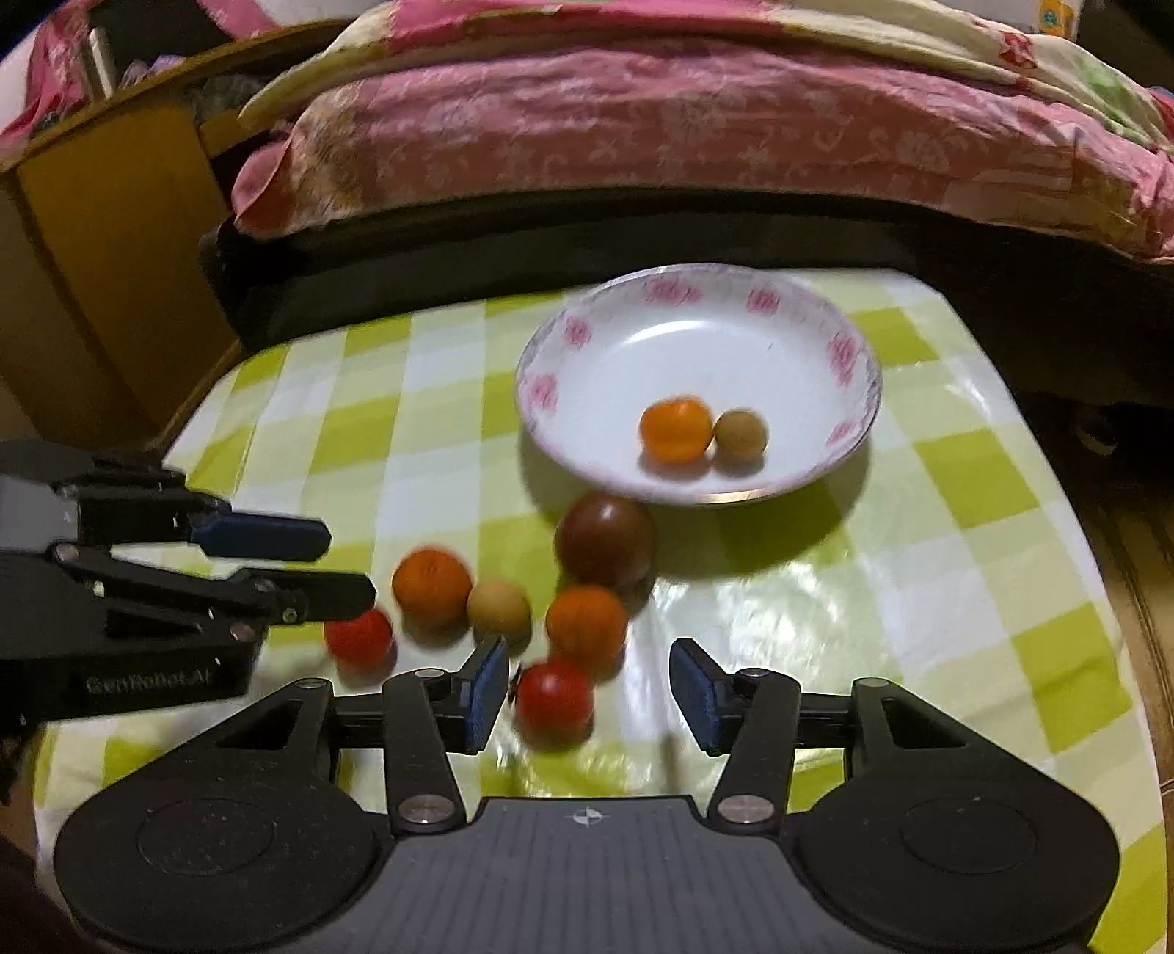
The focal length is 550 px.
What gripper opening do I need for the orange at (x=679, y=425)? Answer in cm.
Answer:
3.2
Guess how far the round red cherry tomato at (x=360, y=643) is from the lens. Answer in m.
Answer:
0.200
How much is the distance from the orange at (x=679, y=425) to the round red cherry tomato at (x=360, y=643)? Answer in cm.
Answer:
16.1
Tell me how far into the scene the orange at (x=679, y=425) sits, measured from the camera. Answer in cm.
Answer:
23.0
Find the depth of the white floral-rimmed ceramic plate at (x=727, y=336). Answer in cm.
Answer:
29.4
